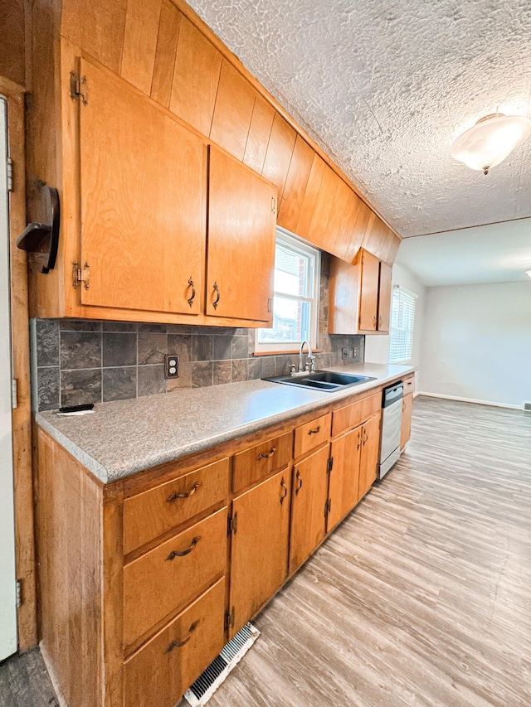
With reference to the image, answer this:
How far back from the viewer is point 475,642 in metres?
1.27

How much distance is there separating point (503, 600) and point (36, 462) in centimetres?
236

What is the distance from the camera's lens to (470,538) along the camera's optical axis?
1968 mm

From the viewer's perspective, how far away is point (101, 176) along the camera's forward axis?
95 centimetres

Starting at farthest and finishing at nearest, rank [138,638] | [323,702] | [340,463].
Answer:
[340,463] > [323,702] > [138,638]

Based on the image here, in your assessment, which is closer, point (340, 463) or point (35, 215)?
point (35, 215)

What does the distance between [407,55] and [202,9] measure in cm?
86

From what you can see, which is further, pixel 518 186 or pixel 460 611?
pixel 518 186

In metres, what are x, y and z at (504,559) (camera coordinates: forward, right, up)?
(1.78, 1.50, -1.29)

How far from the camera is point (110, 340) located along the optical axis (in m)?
1.30

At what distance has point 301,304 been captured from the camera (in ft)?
9.05

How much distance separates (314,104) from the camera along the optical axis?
1.52m

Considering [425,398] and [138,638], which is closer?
[138,638]

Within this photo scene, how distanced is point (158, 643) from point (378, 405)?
2.03 m

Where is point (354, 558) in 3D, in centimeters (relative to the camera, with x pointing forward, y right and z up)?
(174, 55, -126)

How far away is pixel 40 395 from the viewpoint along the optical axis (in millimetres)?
1119

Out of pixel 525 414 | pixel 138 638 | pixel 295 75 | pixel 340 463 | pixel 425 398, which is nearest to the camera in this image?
pixel 138 638

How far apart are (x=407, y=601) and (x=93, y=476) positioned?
5.53 ft

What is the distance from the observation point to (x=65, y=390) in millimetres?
1178

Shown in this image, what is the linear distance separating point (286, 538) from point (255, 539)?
29cm

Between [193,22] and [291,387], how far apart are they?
1.75 metres

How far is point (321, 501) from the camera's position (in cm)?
167

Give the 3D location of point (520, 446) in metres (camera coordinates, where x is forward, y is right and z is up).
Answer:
(3.73, 3.35, -1.22)
